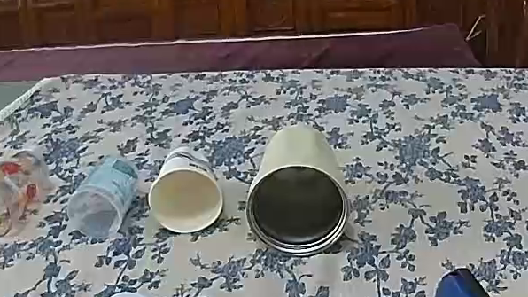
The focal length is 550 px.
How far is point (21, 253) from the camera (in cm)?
53.1
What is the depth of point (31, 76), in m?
1.465
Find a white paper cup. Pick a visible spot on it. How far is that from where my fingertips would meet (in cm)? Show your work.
Where the fingertips would meet: pixel (218, 275), depth ≈ 12.9 cm
White paper cup: pixel (183, 197), depth ≈ 53.2 cm
Ahead = object depth - fingertip depth = 53.2 - 12.9 = 40.3 cm
Right of the fingertips ≈ -3.0 cm
Down from the fingertips ≈ 3.5 cm
Distance = √(ahead² + right² + down²) = √(40.3² + (-3.0)² + 3.5²) = 40.6 cm
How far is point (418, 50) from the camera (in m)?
1.258
